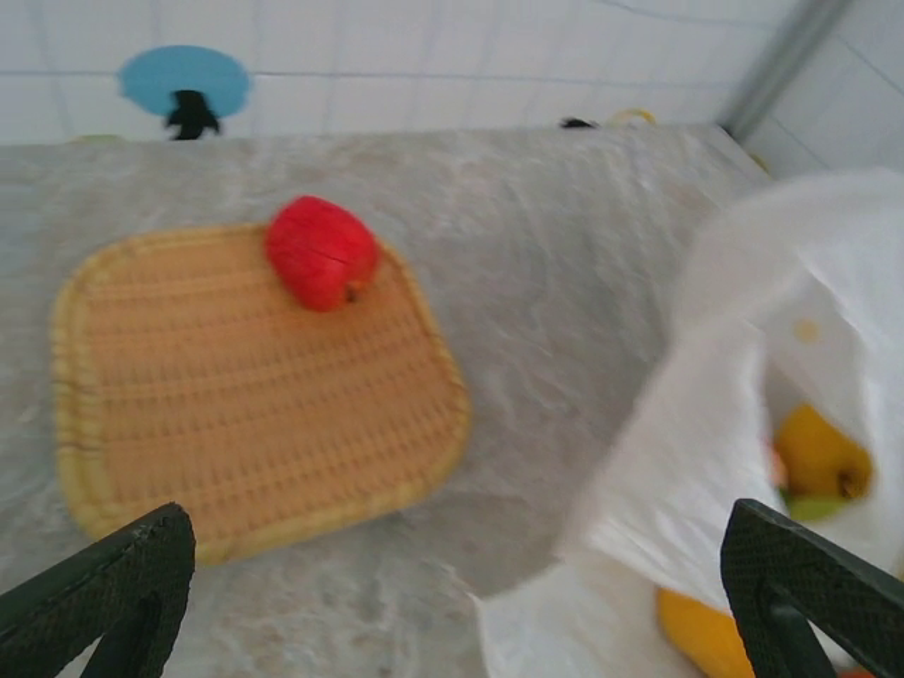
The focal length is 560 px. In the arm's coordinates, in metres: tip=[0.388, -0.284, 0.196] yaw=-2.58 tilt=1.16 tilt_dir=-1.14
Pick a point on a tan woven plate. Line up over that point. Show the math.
Tan woven plate: at (212, 396)
Where the gripper would land: (335, 673)
Offset right in the picture ≈ -0.080 m
Offset up in the picture ≈ 0.122 m
Picture right, in the arm's axes = (cos(yaw), sin(yaw)) = (cos(-2.58), sin(-2.58)) = (-0.846, -0.533)
Picture up, in the arm's axes = (-sin(yaw), cos(yaw)) = (0.533, -0.846)
Move = offset right × picture right + offset up × picture up = -0.080 × (-0.846, -0.533) + 0.122 × (0.533, -0.846) = (0.133, -0.061) m
Target = tip + move = (0.388, -0.284) + (0.133, -0.061) = (0.521, -0.345) m
Distance to move = √(0.133² + (-0.061)²) = 0.146 m
Already lined up (within 0.02 m)? 0.146 ≥ 0.02, so no
